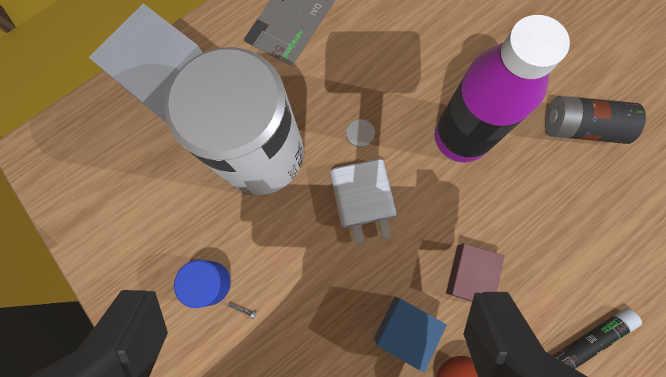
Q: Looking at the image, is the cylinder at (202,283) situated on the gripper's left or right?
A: It's left for the cylinder at (202,283).
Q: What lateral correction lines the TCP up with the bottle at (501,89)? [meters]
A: 0.103 m right or so.
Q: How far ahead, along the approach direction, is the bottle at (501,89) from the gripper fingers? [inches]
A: Around 5.3 in forward.
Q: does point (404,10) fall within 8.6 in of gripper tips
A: No
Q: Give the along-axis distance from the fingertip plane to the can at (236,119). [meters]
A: Around 0.132 m forward.
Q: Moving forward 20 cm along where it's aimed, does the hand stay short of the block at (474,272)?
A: No
